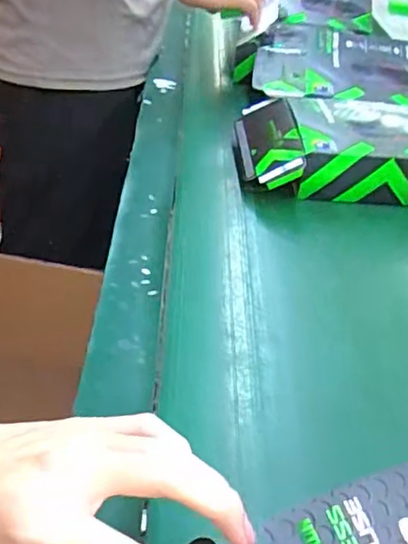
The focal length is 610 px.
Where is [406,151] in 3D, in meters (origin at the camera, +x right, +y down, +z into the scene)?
(0.201, -0.120, 0.613)

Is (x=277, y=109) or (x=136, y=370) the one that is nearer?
(x=136, y=370)

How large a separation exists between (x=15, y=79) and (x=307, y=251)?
53.5 cm

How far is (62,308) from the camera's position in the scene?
0.894m

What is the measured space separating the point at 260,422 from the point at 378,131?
1.287ft

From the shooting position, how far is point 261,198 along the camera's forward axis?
63.1cm

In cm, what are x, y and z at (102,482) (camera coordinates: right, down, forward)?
(-4.1, 8.6, 24.4)

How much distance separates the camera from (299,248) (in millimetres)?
578

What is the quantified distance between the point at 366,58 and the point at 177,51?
383mm

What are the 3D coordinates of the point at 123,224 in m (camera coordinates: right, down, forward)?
(-0.075, -0.044, 0.579)

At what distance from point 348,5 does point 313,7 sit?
2.31 inches

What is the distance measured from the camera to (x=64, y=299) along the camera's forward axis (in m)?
0.880

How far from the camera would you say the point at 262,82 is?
770mm

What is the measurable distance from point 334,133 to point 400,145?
6.9cm

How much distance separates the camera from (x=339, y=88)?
777 mm

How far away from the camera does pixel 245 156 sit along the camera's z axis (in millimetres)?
669

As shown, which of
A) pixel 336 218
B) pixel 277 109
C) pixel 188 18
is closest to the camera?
pixel 336 218

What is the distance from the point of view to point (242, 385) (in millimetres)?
416

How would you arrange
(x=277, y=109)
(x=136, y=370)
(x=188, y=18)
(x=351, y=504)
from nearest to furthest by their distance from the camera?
(x=351, y=504) < (x=136, y=370) < (x=277, y=109) < (x=188, y=18)

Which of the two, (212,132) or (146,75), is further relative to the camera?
(146,75)

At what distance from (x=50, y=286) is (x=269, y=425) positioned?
0.541 m

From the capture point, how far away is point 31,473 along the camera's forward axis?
0.803 feet

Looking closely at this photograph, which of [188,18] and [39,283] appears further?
[188,18]
